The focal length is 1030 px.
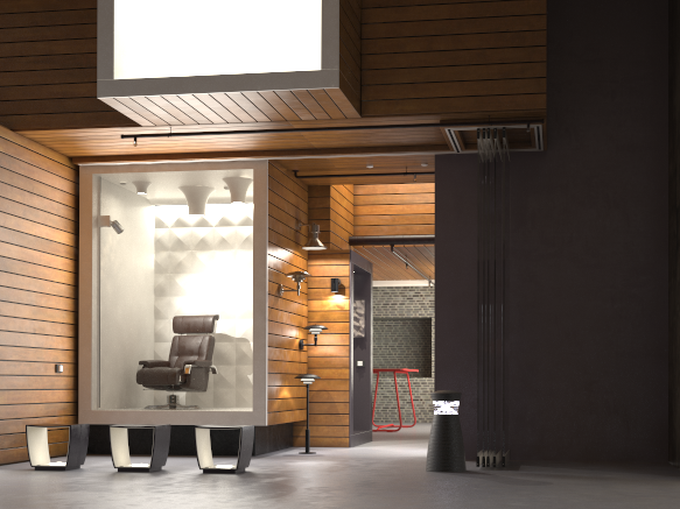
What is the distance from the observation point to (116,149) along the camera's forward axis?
10.6 meters

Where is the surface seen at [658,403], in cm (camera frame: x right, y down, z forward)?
(306, 142, 969)

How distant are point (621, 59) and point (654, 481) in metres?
4.40

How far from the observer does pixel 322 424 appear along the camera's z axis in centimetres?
1194

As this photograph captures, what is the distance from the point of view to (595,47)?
1025cm

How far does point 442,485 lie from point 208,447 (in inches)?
91.0

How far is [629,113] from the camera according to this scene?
1009 centimetres

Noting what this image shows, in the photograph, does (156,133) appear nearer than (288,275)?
Yes

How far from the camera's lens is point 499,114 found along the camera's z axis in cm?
901

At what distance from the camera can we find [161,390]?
486 inches

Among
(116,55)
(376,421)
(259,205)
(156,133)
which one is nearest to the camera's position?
(116,55)

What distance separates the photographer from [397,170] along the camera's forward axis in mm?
11369

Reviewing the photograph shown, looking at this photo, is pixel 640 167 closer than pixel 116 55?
No

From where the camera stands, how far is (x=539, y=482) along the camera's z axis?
762 centimetres

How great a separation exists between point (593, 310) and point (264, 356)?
10.8ft

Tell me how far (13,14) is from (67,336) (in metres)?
3.10

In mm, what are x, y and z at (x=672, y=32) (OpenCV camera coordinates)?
(3092, -2059, 9755)

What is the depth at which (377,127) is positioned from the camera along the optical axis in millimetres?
9218

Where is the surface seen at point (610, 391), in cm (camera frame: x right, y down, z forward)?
(262, 132, 980)

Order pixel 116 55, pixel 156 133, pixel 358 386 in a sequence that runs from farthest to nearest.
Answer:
pixel 358 386
pixel 156 133
pixel 116 55

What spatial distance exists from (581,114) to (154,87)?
416 centimetres

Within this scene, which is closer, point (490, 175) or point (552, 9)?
point (490, 175)

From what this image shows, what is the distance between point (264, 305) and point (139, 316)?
2.21 meters
